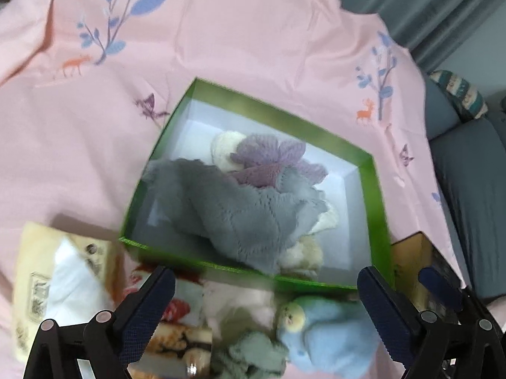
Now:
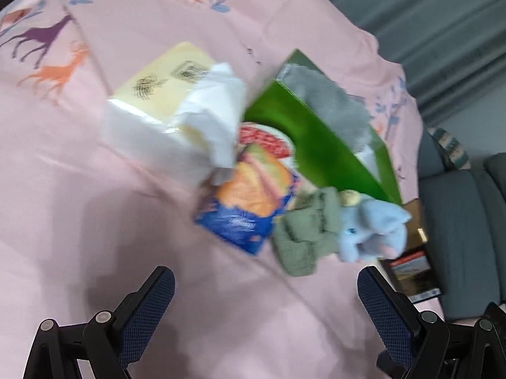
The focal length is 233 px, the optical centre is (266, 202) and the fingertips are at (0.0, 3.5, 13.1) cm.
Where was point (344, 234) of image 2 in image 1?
[292, 354]
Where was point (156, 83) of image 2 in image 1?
[25, 335]
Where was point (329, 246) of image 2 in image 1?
out of view
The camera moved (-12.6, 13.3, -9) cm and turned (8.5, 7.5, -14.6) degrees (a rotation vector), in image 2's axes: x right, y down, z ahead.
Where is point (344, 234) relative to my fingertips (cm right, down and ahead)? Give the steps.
Match in image 1: (292, 354)
Lens distortion: too large to triangulate
Depth ≈ 25.0 cm
Right of the camera ≈ 8.8 cm
Down from the camera ≈ 3.6 cm
Offset = (right, down, depth) − fingertips = (8.8, 3.6, 25.0) − (0.0, 3.5, 13.1) = (8.8, 0.1, 11.9) cm
Between the fingers? no
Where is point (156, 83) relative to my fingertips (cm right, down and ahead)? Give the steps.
Match in image 1: (25, 335)
Lens distortion: too large to triangulate
Depth ≈ 12.6 cm
Right of the camera ≈ -7.3 cm
Down from the camera ≈ -7.8 cm
Offset = (right, down, depth) − fingertips = (-7.3, -7.8, 12.6) − (0.0, 3.5, 13.1) = (-7.3, -11.3, -0.5) cm
Between the fingers? no
